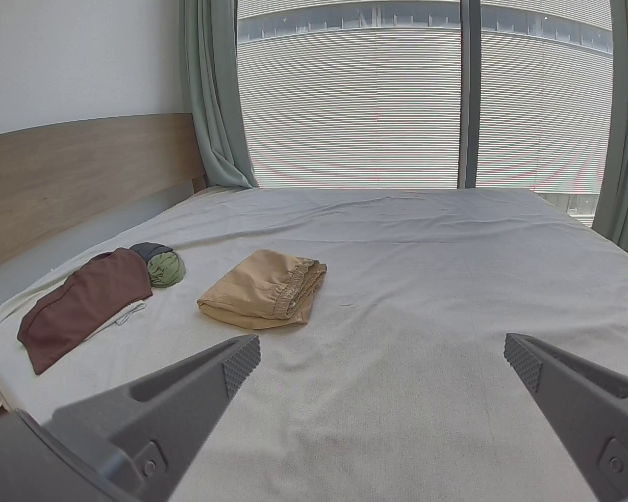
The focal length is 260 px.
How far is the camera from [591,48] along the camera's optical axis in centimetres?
65.2

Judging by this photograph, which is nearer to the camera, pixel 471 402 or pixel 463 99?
pixel 471 402

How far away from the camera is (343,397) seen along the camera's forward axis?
0.37 metres

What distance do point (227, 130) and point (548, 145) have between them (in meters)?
1.88

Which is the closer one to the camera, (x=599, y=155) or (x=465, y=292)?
(x=465, y=292)

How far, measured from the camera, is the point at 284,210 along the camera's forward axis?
3.831ft

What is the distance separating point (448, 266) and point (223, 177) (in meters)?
1.36

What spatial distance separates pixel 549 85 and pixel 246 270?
168.7cm

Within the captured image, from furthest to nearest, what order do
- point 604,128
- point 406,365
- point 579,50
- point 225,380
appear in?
point 604,128 → point 579,50 → point 406,365 → point 225,380

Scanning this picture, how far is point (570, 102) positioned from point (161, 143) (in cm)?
228.8

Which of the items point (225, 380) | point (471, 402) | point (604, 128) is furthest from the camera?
point (604, 128)

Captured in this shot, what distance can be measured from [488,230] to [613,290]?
44.3 centimetres

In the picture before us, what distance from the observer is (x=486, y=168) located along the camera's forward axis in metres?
1.21

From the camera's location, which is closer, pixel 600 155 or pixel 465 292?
pixel 465 292

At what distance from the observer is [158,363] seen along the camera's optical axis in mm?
465

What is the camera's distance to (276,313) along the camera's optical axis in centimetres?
51.8

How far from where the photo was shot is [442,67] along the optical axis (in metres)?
1.12

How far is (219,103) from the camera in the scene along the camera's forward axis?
139.0 cm

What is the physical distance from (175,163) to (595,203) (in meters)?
2.57

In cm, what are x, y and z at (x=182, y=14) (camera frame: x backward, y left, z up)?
(-117.4, 89.3, 134.0)

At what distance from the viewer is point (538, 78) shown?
0.88 meters

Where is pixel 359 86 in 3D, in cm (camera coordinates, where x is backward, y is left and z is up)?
(-127.2, -21.8, 90.5)

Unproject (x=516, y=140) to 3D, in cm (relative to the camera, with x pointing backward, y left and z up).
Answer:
(-108.2, -109.5, 58.4)
